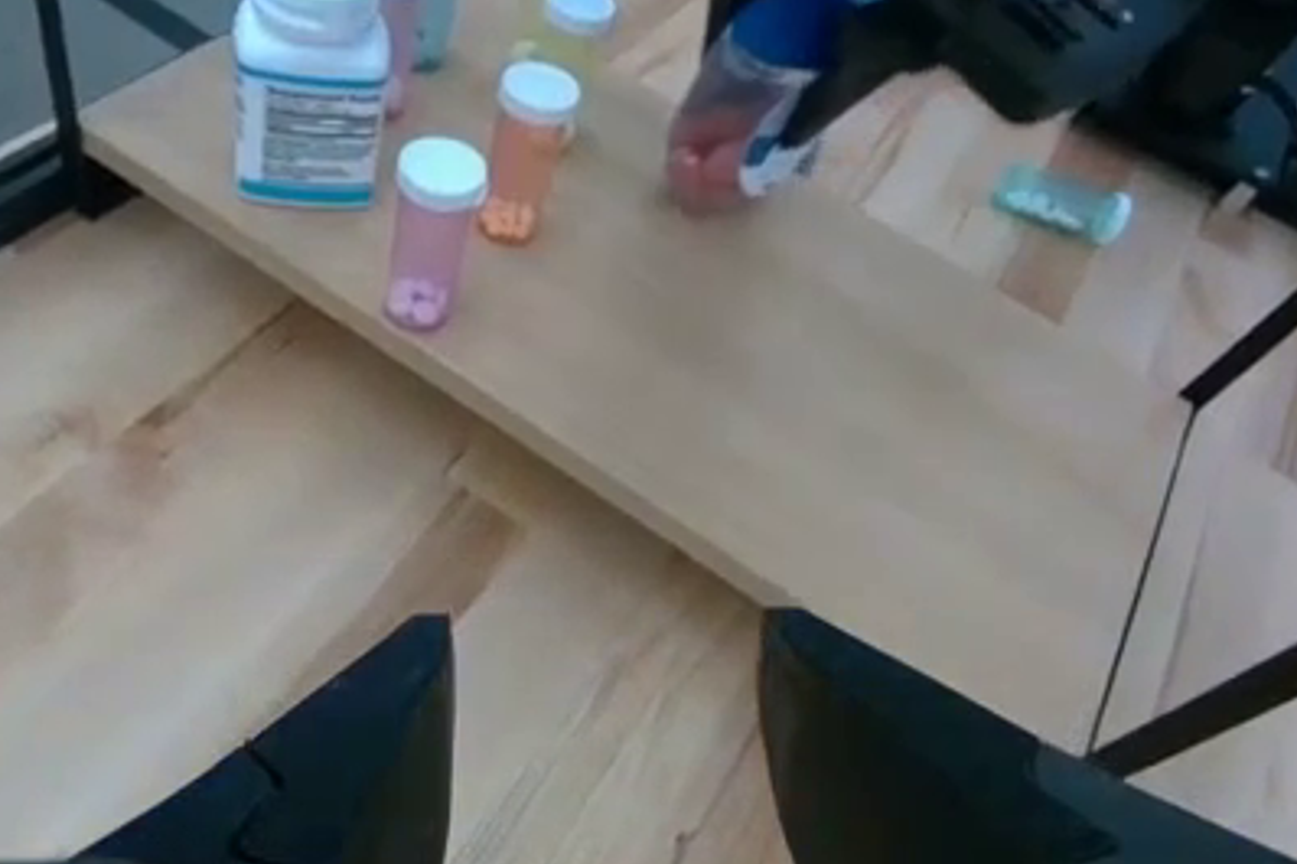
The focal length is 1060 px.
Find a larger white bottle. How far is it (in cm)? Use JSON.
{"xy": [307, 70], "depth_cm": 33.1}
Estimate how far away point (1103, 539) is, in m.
0.365
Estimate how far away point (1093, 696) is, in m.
0.325
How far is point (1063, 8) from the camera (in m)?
0.298
